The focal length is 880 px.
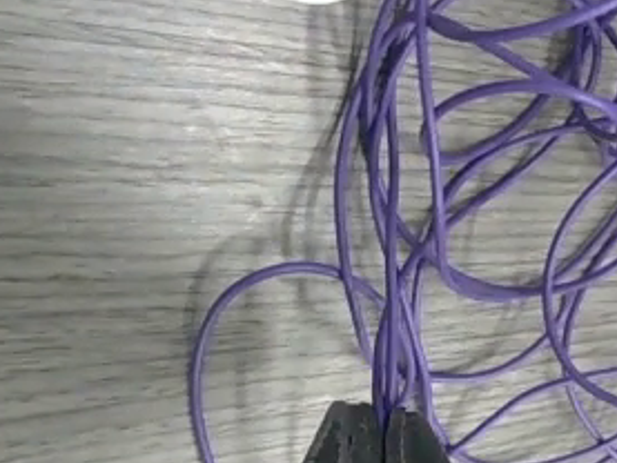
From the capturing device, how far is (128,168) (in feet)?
0.468

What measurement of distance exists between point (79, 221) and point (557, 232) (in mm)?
98

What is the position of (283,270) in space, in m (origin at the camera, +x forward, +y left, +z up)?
(0.159, 0.004, -0.007)

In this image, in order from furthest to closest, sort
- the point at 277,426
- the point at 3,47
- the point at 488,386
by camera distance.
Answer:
the point at 488,386 > the point at 277,426 > the point at 3,47

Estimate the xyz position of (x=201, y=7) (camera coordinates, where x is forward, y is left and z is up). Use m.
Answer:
(0.142, 0.016, 0.034)

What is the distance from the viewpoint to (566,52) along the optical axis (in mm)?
178

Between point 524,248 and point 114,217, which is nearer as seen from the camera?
point 114,217

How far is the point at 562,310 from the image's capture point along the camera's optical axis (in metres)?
0.199

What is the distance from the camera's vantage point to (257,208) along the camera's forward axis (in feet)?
0.509

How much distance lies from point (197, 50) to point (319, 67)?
22mm

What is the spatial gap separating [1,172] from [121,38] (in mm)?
27

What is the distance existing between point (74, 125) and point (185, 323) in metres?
0.039

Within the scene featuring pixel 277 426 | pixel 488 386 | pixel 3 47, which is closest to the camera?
pixel 3 47

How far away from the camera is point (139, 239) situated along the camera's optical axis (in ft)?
0.480

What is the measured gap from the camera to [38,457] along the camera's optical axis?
0.148 meters

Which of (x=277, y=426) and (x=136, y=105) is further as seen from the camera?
(x=277, y=426)

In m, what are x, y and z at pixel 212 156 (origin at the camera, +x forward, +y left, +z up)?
(0.149, 0.016, 0.012)

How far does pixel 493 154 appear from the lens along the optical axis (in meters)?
0.176

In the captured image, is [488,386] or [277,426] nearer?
[277,426]

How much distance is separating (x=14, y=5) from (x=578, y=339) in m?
0.142

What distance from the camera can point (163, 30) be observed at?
140 millimetres

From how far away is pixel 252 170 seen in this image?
15.3 cm

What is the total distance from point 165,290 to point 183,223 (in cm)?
1.2
